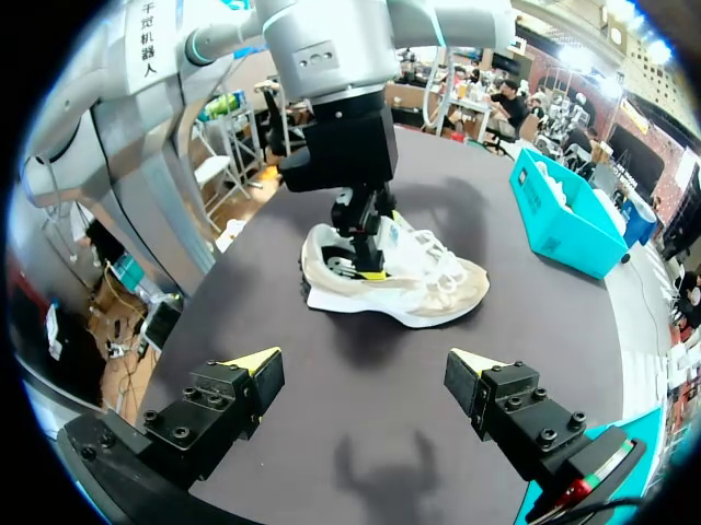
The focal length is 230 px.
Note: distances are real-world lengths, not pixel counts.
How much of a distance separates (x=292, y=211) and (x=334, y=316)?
26.9cm

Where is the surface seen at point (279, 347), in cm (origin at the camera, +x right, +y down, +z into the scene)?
(-12.4, 11.4, 30.5)

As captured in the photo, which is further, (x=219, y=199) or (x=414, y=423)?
(x=219, y=199)

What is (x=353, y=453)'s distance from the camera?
8.76 inches

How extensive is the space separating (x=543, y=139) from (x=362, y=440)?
5617 millimetres

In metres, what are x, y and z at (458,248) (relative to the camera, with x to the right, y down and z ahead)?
(0.186, -0.041, 0.436)

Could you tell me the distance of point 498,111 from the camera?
202.0 cm

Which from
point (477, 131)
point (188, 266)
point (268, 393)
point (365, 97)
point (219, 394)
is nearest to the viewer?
point (219, 394)

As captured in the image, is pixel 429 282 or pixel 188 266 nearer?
pixel 429 282

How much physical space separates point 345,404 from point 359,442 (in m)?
0.06

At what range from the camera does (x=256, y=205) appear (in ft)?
5.47

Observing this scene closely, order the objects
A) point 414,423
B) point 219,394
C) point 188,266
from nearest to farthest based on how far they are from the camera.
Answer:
point 219,394 < point 414,423 < point 188,266

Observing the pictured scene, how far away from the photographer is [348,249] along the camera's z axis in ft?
1.13

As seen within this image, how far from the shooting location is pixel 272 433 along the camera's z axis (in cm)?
22.8

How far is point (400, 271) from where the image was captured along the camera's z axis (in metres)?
0.29

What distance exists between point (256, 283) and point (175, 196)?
412mm

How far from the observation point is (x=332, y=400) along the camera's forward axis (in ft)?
0.87

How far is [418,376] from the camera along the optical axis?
0.948ft

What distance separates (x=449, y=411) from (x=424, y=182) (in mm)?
541

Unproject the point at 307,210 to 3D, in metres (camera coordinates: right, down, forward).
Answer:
(-0.129, -0.129, 0.486)

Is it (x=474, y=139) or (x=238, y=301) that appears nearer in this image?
(x=238, y=301)

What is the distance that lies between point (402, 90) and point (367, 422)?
285.0 cm

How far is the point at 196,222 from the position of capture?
0.58 meters
